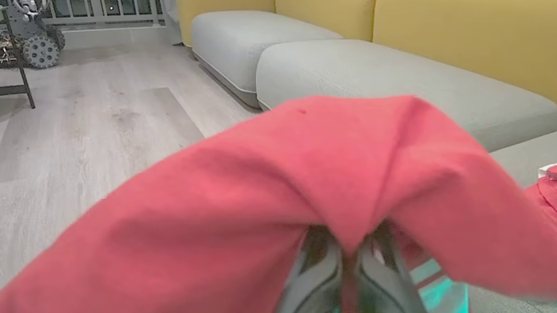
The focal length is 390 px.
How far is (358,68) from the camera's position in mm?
1277

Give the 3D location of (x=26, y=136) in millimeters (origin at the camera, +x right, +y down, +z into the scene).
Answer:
(-1014, -81, 1803)

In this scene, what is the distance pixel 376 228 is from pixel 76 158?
65.89 inches

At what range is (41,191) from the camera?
1.386 metres

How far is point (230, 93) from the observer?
7.429 feet

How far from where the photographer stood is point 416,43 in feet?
5.307

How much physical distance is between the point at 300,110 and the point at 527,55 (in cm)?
132.7

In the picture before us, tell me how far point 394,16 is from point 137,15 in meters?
2.614

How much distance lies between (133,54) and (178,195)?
3.343 metres

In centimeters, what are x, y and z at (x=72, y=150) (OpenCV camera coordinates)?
(-77.5, -2.4, 167.0)

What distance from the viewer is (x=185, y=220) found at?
0.330ft

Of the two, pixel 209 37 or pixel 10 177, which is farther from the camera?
pixel 209 37

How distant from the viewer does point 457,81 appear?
1.129m

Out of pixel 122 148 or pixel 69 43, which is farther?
pixel 69 43

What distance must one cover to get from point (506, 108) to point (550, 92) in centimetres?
26.8

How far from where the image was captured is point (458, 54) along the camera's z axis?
140.3 centimetres

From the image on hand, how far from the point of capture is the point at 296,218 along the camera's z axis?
96 mm

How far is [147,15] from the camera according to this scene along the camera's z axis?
144.26 inches

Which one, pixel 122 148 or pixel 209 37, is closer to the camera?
pixel 122 148

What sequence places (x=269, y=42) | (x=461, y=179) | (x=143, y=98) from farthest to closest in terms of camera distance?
1. (x=143, y=98)
2. (x=269, y=42)
3. (x=461, y=179)

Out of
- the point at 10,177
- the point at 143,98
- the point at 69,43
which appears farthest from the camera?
the point at 69,43

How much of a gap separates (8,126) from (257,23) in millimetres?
1214

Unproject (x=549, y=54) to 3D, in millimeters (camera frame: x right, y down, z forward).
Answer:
(817, -319, 1060)
